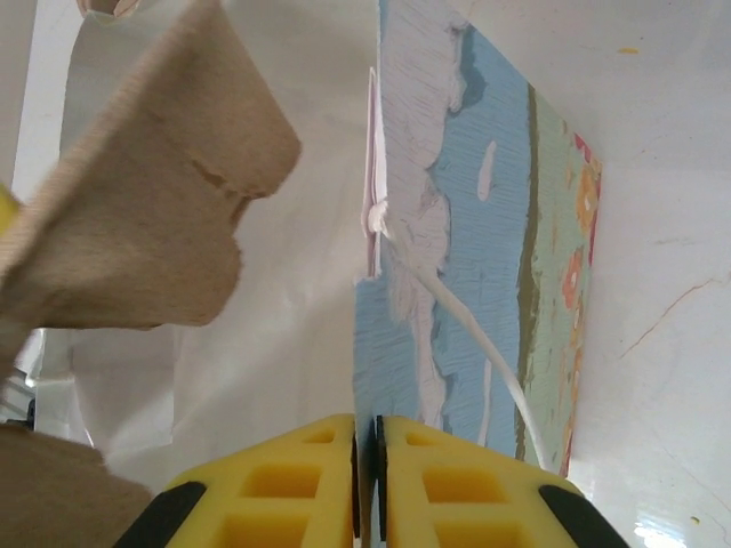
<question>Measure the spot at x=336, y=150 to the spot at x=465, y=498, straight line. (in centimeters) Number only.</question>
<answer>37.3</answer>
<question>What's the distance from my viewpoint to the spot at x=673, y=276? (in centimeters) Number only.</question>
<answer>28.9</answer>
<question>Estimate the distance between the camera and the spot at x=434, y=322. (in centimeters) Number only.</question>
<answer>12.9</answer>
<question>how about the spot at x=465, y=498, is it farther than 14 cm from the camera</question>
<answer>No</answer>
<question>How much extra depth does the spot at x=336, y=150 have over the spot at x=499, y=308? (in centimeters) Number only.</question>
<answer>24.0</answer>
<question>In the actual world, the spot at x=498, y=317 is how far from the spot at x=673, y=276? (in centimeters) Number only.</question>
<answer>19.3</answer>
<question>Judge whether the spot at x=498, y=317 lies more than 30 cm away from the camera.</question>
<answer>No</answer>
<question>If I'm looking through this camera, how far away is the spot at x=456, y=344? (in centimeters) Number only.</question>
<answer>14.3</answer>
